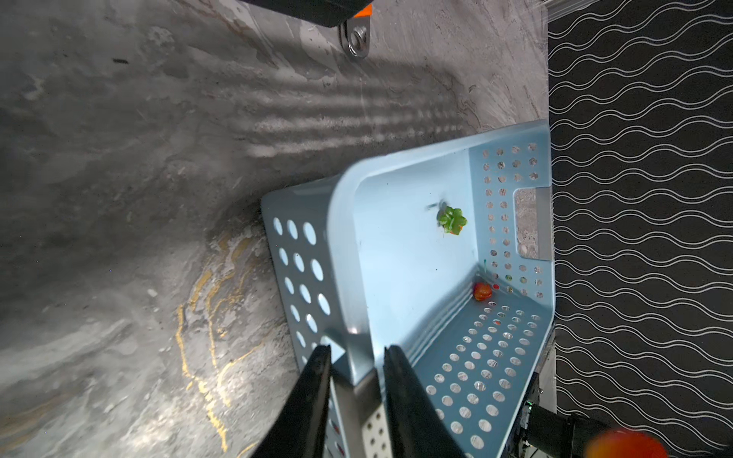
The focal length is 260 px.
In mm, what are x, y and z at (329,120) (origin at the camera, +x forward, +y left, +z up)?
(178, 23, 65)

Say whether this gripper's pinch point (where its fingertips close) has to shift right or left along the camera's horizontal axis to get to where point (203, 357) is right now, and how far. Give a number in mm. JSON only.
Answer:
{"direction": "left", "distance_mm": 80}

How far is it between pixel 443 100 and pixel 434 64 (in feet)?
0.116

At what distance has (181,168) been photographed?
121 mm

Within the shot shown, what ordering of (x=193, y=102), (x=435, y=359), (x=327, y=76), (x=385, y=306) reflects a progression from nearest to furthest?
(x=193, y=102), (x=327, y=76), (x=385, y=306), (x=435, y=359)

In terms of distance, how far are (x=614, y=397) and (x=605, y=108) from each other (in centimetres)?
64.8

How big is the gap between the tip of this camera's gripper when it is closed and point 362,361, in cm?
0.3

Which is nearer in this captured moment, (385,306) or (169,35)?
(169,35)

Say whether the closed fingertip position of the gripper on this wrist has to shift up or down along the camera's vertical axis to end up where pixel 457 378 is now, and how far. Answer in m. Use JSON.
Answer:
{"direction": "down", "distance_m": 0.087}

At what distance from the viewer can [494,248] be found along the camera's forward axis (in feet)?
1.069

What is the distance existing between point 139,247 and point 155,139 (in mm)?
45

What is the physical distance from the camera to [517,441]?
1.481ft

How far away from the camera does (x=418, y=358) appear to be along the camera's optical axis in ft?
0.846

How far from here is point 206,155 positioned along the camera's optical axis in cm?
12.8

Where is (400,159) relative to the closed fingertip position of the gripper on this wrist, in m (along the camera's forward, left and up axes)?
(0.007, -0.015, 0.073)

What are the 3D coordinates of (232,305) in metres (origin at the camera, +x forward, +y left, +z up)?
(0.137, 0.070, -0.043)

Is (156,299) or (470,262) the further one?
(470,262)

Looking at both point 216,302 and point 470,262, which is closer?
point 216,302

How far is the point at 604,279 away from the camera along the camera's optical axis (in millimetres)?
616

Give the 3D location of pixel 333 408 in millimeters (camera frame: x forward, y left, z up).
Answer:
(106, 12, -73)

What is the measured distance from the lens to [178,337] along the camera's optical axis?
12.2cm

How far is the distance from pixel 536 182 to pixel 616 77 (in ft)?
1.762

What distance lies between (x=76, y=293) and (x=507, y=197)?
1.142 ft

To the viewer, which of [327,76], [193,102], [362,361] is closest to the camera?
[362,361]

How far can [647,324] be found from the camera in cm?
56.8

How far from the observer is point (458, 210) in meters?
0.277

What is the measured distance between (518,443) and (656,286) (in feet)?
1.446
